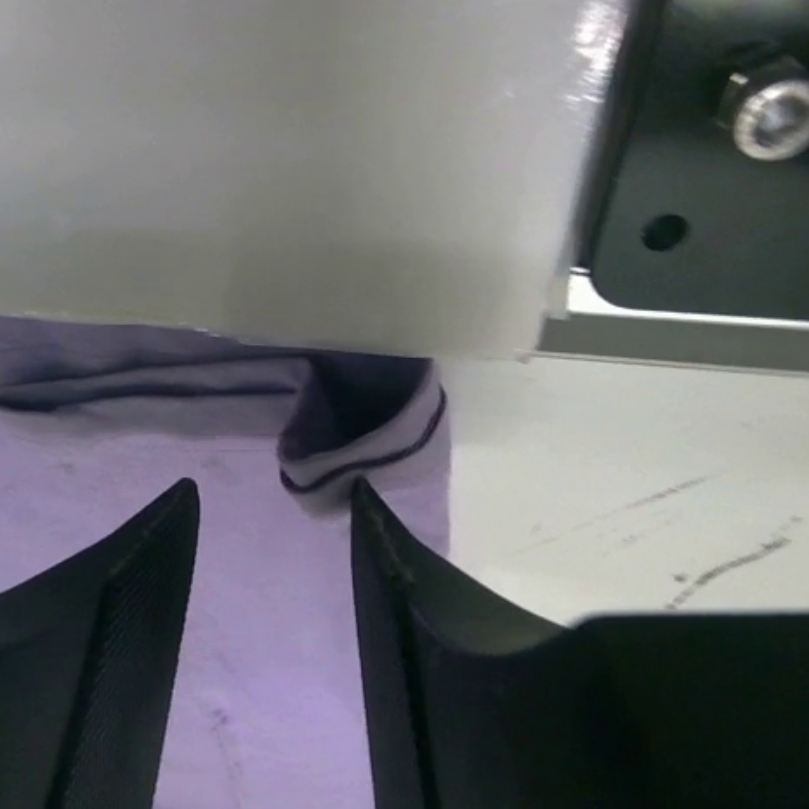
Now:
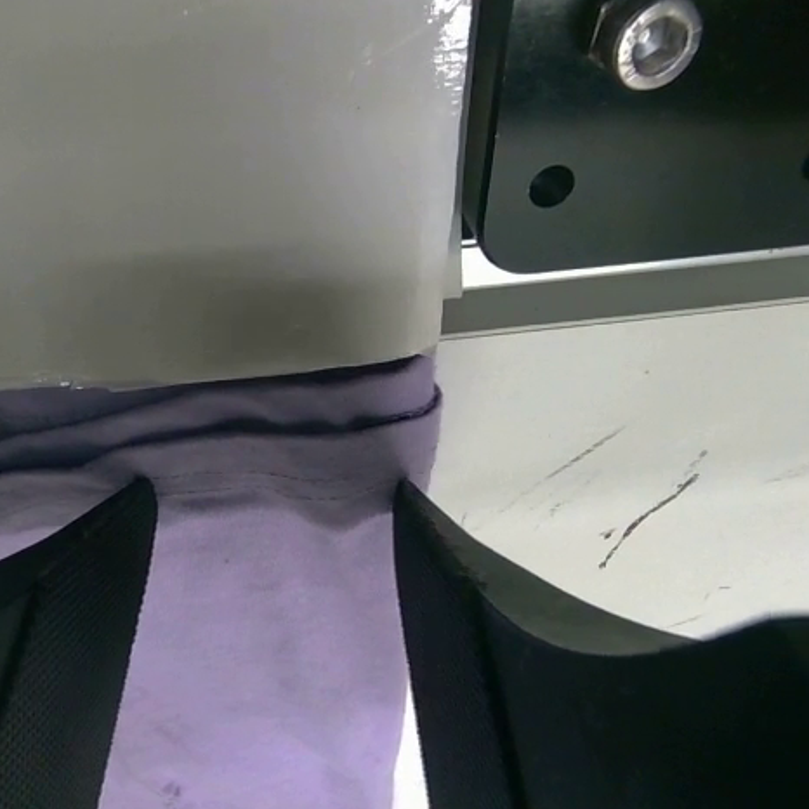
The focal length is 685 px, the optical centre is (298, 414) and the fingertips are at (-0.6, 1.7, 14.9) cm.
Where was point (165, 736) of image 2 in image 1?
[224, 665]
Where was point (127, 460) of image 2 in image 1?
[232, 406]
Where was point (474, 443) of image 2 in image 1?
[557, 459]
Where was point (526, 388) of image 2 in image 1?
[617, 417]
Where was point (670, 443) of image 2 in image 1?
[761, 501]
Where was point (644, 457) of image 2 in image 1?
[731, 509]
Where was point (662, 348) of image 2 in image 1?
[763, 404]
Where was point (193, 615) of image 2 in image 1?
[266, 559]
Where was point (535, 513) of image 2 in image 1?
[607, 539]
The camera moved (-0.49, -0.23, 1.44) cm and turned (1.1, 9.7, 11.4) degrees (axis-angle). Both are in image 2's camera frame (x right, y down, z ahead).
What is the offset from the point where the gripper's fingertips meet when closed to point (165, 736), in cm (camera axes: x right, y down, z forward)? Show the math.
Same point in image 1: (224, 665)
Lens distortion: small, but the shift is too small to rely on once the turn is undone
Depth by eye ≈ 23.3 cm
Right of the camera ≈ -4.6 cm
Down from the camera ≈ 11.1 cm
From the fingertips = (right, down, depth) - fingertips = (-4.6, 11.1, 23.3) - (-0.6, 1.7, 14.9) = (-4.0, 9.4, 8.4) cm
If I closed now, would that point be between the fingertips? no
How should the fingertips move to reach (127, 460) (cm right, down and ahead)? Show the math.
Same point in image 1: (232, 406)
Lens distortion: small, but the shift is too small to rely on once the turn is undone
Depth by eye ≈ 13.5 cm
Right of the camera = (x - centre x) × depth / focal length = (127 - 298) × 13.5 / 685 = -3.4 cm
Down from the camera = (y - centre y) × depth / focal length = (460 - 414) × 13.5 / 685 = 0.9 cm
From the fingertips = (right, down, depth) - fingertips = (-3.4, 0.9, 13.5) - (-0.6, 1.7, 14.9) = (-2.8, -0.8, -1.4) cm
If I closed now, would that point be between the fingertips? maybe
